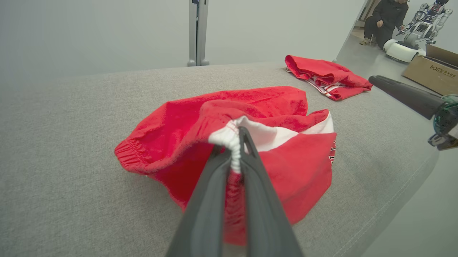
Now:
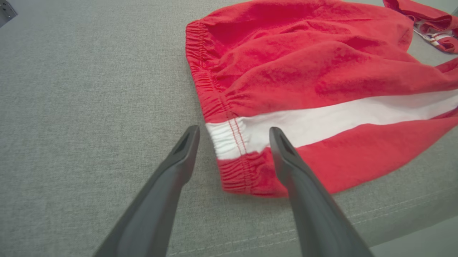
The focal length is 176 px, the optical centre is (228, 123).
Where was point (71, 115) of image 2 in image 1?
out of view
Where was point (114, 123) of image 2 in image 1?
out of view
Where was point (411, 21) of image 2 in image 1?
[301, 95]
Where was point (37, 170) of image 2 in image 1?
out of view
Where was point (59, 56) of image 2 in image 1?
out of view
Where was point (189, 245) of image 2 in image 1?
out of view
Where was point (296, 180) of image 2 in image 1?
on the gripper
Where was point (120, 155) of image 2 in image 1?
out of view
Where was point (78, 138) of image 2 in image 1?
out of view
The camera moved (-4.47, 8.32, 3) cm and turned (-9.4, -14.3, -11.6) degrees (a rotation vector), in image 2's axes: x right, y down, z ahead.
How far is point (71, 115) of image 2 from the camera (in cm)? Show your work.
In image 1: out of view, so can't triangulate
Depth by eye ~ 14.8 cm
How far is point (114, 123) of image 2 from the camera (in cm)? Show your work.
In image 1: out of view, so can't triangulate
Depth by eye ~ 14.9 cm
